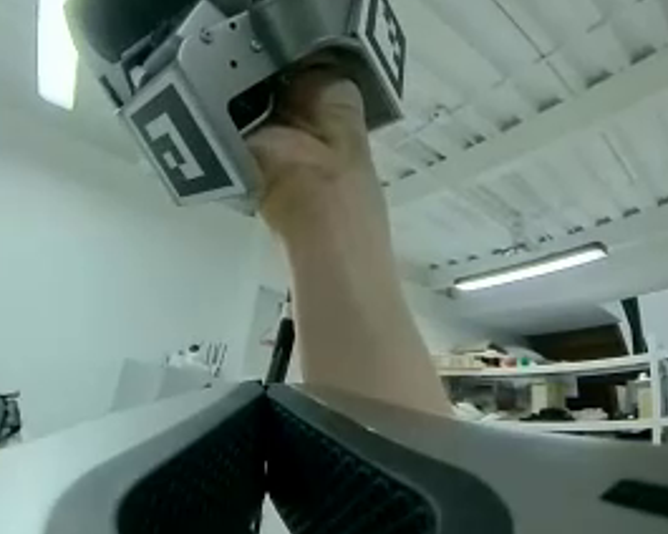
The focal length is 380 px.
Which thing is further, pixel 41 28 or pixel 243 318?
pixel 243 318

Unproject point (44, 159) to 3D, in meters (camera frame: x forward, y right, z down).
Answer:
(1.857, -1.770, -0.604)

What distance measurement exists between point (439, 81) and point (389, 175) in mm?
881

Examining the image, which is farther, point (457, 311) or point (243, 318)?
point (457, 311)

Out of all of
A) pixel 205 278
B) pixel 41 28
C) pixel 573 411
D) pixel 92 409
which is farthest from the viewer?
pixel 573 411

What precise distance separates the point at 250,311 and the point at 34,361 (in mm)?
1335

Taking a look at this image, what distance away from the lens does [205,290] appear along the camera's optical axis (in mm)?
2414

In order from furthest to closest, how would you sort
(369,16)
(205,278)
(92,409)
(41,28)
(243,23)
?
(205,278)
(92,409)
(41,28)
(369,16)
(243,23)

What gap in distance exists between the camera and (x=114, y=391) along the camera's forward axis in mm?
1944

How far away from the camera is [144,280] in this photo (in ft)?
7.150

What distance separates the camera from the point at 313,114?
0.170 metres

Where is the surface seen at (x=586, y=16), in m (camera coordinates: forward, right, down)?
(1.199, 1.047, -0.928)

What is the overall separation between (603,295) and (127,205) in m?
4.086

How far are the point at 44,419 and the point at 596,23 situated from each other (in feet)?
10.638

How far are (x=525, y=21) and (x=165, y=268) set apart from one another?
7.648 ft

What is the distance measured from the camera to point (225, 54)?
5.18 inches

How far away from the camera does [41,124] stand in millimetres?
1860

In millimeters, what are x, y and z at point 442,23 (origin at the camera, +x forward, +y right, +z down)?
(1346, 475, -964)

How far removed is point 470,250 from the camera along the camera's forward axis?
11.669ft

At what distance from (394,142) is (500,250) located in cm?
189.1

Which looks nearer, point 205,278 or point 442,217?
point 205,278

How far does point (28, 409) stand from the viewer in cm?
166.9

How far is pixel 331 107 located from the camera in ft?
0.563
